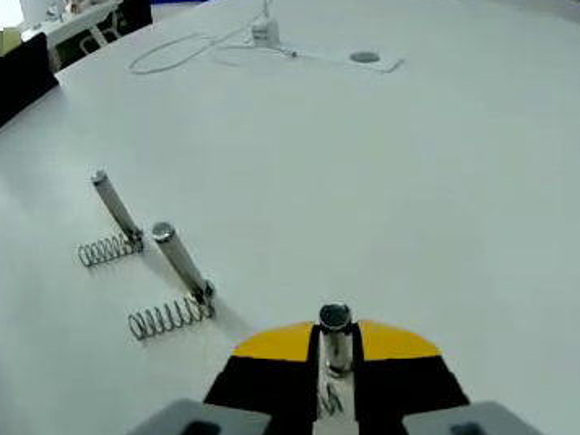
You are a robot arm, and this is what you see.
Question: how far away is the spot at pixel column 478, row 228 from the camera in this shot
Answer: 19.9 cm

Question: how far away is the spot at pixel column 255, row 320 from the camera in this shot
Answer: 18.3 cm

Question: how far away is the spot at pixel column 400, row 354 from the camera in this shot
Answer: 9.0 cm

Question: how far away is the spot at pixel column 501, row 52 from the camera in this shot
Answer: 39.2 cm

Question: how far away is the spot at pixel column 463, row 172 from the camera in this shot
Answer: 23.5 cm

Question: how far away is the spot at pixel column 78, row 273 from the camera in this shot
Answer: 21.8 cm

